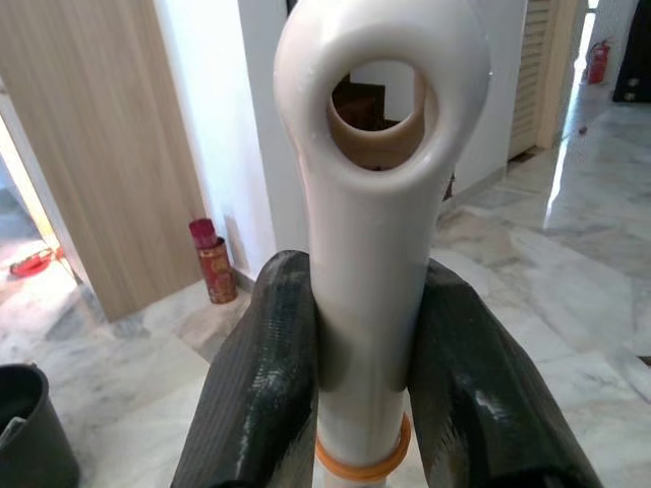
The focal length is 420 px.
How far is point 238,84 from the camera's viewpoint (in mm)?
1084

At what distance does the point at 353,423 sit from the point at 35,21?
4.439ft

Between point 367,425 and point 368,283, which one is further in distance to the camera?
point 367,425

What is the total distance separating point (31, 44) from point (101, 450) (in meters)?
1.038

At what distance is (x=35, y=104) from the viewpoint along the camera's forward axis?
1.107m

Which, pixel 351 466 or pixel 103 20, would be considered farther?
pixel 103 20

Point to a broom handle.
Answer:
(370, 193)

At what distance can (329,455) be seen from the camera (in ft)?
0.312

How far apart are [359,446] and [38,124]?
135.9 centimetres

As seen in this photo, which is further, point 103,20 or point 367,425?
point 103,20

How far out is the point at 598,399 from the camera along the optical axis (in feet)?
3.386

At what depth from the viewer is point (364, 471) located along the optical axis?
0.097 meters

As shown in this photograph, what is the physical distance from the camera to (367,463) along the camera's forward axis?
0.097m

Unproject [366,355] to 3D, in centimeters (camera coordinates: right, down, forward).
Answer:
(0.7, 2.0, 7.5)

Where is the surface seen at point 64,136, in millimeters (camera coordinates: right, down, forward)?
(-758, -300, 1178)

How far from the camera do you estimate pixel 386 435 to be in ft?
0.314

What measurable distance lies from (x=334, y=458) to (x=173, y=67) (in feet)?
4.704

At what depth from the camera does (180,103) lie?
1361 mm
